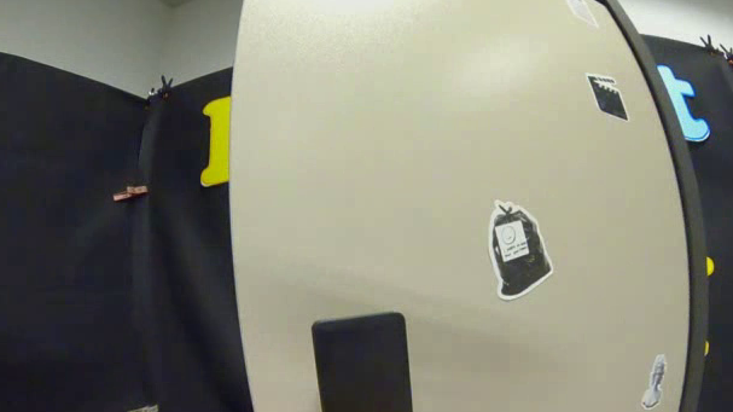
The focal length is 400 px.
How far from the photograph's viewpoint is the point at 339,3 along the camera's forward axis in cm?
17.8

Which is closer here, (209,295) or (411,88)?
(411,88)

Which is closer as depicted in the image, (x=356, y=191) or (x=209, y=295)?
(x=356, y=191)

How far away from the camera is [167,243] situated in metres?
0.95

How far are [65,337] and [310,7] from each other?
1204mm

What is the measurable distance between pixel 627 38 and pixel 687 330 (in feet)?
1.09

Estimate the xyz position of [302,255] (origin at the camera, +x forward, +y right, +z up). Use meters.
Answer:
(0.145, -0.025, -0.021)

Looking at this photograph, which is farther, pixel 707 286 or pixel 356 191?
pixel 707 286

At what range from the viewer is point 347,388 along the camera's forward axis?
0.362 ft

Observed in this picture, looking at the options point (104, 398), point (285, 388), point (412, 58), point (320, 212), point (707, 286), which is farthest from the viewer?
point (104, 398)

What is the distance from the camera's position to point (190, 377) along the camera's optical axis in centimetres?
85.6

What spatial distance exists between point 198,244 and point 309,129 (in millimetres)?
908

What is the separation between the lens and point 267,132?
15.3 cm

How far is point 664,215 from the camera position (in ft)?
0.80

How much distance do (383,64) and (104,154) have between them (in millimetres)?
1169

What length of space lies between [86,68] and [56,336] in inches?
42.98

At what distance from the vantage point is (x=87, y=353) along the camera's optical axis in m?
0.83

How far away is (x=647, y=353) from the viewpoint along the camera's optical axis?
209 millimetres

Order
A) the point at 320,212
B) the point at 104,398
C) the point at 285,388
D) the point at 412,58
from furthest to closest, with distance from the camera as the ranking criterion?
the point at 104,398 → the point at 412,58 → the point at 320,212 → the point at 285,388

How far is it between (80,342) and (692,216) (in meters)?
1.34

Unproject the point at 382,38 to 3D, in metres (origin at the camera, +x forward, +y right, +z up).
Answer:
(0.174, 0.007, 0.095)

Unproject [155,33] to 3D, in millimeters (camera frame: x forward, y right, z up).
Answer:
(1170, -774, 787)

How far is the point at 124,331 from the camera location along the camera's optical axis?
2.833 ft
